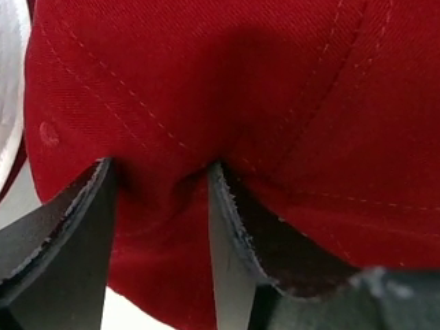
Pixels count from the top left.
lateral gap to the red fabric baseball cap @ column 321, row 62 (millimeters; positive means right): 35
